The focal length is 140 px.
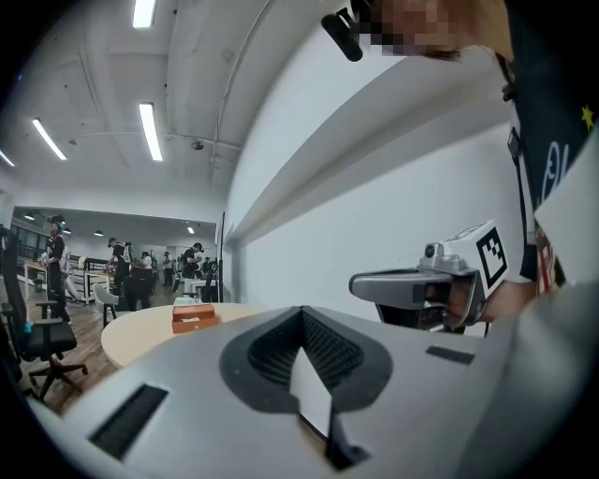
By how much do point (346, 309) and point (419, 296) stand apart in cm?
42.1

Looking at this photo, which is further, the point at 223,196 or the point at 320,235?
the point at 223,196

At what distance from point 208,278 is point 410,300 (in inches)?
87.98

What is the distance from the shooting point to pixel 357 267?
1.489ft

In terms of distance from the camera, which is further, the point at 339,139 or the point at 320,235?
the point at 320,235

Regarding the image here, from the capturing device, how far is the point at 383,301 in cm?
12.7

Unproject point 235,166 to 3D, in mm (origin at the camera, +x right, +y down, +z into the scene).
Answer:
(-1308, -1490, 2540)

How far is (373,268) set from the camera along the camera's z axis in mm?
404

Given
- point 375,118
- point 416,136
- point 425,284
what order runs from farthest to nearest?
point 375,118
point 416,136
point 425,284

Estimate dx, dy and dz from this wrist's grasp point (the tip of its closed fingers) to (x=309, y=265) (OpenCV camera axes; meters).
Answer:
(0.037, 0.071, 0.549)

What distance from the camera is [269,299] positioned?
1.021 meters

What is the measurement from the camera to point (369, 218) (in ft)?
1.402

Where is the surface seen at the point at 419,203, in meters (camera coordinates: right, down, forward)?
(0.316, -0.094, 0.300)

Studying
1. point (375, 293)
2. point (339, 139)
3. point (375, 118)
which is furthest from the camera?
point (339, 139)

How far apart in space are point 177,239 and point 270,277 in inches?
248.76

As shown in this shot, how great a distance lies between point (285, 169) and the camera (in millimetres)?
588

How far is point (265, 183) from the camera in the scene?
740 mm

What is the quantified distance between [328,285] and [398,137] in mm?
584

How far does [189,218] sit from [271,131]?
326.5 cm

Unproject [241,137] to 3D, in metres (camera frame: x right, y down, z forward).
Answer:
(-1.000, -1.727, 2.000)

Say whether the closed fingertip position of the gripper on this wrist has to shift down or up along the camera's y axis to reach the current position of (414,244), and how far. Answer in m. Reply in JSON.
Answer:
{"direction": "up", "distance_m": 0.039}

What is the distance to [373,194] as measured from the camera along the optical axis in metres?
0.415

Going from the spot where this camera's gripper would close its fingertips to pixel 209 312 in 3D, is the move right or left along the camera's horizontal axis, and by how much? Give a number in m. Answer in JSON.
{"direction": "left", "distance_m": 0.563}

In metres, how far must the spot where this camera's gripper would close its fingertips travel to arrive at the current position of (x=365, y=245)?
0.386

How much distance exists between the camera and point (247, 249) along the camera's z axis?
1.626 m

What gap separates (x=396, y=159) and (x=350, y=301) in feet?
1.616

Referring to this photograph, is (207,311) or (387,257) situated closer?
(387,257)
